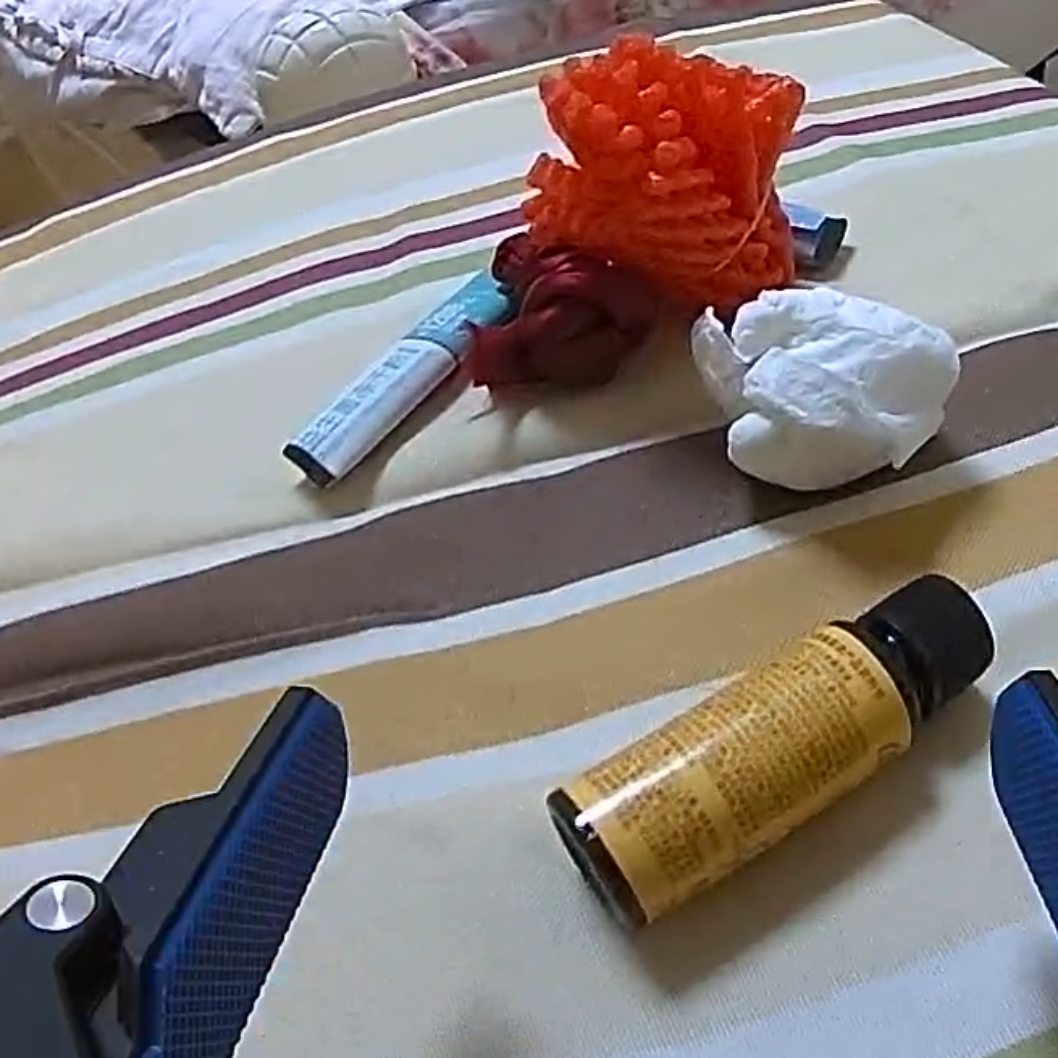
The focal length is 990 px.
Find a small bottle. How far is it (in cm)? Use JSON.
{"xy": [771, 772], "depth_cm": 13.0}
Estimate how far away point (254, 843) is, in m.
0.09
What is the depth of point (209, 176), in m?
0.36
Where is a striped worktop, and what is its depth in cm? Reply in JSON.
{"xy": [8, 651], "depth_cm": 18.4}
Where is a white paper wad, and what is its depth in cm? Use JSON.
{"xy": [824, 385], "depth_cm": 17.0}
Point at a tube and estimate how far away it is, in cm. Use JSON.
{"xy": [388, 393], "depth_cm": 21.8}
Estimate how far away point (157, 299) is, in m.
0.29
